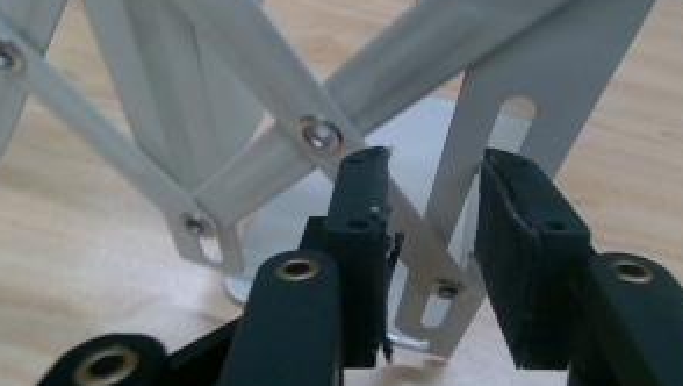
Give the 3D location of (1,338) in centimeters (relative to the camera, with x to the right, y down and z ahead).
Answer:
(-11.0, 4.7, 17.7)

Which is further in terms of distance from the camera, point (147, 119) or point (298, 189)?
point (298, 189)

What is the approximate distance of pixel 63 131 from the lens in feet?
0.772

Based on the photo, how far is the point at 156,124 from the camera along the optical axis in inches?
5.21

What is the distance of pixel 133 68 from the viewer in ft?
0.405

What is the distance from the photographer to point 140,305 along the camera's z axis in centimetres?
18.6

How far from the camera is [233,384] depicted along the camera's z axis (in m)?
0.054

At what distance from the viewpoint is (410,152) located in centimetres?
24.0

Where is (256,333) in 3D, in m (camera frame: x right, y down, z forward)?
(-0.010, 0.016, 0.061)

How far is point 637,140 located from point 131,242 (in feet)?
0.809

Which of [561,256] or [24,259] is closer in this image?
[561,256]

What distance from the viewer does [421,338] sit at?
0.162m

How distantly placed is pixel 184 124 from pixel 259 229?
8.0 centimetres

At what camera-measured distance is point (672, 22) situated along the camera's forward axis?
1.093 feet

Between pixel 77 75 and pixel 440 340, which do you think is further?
pixel 77 75

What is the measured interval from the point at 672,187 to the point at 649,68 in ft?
0.332

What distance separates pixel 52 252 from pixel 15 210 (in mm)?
27
